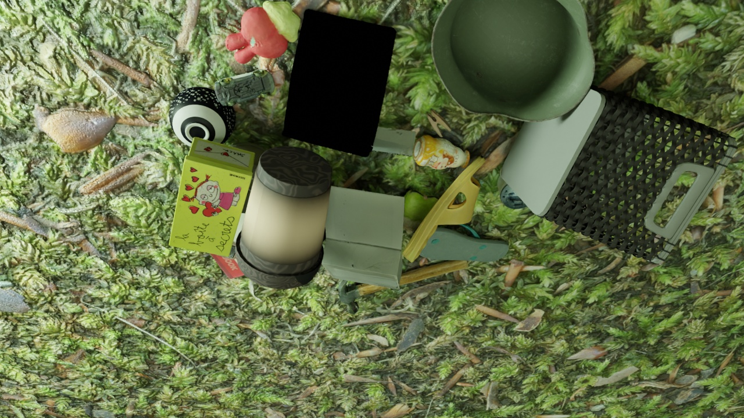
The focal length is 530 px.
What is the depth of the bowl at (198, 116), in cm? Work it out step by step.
Opposite edges: (168, 117), (236, 117)
Actual size parallel to the image plane ≈ 12.5 cm
Size in the image = 236 − 168 = 68 px
Depth = focal length × actual size ÷ size in the image = 530 × 12.5 ÷ 68 = 97.4 cm
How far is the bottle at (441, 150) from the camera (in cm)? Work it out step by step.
Opposite edges: (413, 148), (469, 159)
Actual size parallel to the image plane ≈ 11.5 cm
Size in the image = √((469 − 413)² + (159 − 148)²) = 57 px
Depth = focal length × actual size ÷ size in the image = 530 × 11.5 ÷ 57 = 106.9 cm
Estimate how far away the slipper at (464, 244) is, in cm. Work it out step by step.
Opposite edges: (426, 243), (508, 245)
Actual size parallel to the image plane ≈ 19.1 cm
Size in the image = √((508 − 426)² + (245 − 243)²) = 82 px
Depth = focal length × actual size ÷ size in the image = 530 × 19.1 ÷ 82 = 123.5 cm
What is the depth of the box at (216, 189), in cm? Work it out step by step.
Opposite edges: (225, 144), (197, 251)
Actual size parallel to the image plane ≈ 21.0 cm
Size in the image = √((225 − 197)² + (251 − 144)²) = 111 px
Depth = focal length × actual size ÷ size in the image = 530 × 21.0 ÷ 111 = 100.3 cm
